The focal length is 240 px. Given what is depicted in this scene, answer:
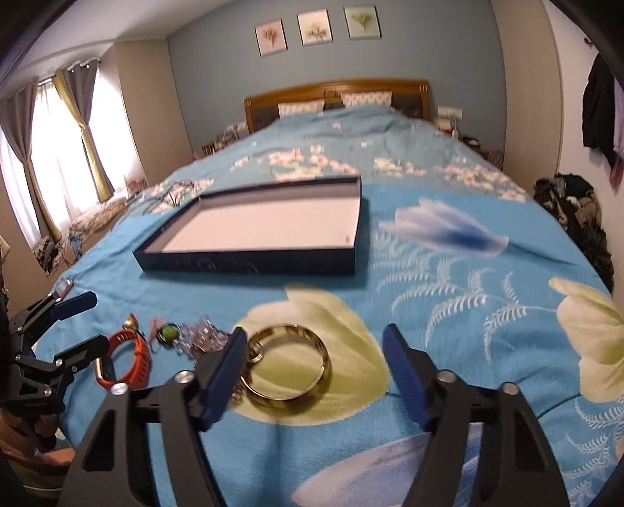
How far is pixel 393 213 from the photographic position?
29.1 centimetres

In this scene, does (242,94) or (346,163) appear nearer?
(346,163)

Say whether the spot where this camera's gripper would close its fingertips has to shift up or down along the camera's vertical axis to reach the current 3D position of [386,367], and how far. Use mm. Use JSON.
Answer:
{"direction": "down", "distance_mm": 27}

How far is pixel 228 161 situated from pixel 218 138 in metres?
1.728

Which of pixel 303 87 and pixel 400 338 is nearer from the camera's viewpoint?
pixel 400 338

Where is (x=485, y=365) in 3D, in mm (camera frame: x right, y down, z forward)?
(116, 65, 122)

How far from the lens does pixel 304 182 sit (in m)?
0.354

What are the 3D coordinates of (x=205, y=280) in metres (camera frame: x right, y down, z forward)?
(-0.117, 0.012, 0.243)

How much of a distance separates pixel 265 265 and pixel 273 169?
53.5 cm

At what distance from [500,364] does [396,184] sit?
0.528 m

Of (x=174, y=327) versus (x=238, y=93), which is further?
(x=238, y=93)

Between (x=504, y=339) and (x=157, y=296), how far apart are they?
1.112 ft

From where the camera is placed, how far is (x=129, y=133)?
161.1cm

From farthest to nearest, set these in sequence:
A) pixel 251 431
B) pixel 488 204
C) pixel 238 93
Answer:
1. pixel 238 93
2. pixel 488 204
3. pixel 251 431

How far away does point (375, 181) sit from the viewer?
579 millimetres

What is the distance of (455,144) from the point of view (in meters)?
0.927

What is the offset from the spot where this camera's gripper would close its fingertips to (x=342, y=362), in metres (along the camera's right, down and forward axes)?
(0.018, 0.025, 0.021)

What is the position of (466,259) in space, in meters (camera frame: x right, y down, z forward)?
(0.154, -0.011, 0.206)

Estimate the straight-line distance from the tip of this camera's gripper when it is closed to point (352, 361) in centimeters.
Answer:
4.0

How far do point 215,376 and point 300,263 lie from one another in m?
0.151

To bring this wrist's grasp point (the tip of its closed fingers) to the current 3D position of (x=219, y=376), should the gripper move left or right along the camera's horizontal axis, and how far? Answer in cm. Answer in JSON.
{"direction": "left", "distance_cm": 3.4}

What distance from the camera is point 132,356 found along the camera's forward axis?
0.170m

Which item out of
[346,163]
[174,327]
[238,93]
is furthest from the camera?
[238,93]

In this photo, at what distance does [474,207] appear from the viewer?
0.926ft

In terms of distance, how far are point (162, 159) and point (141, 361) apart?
111.68 inches

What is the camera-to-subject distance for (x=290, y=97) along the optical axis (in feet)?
6.075

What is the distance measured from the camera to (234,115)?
2154mm
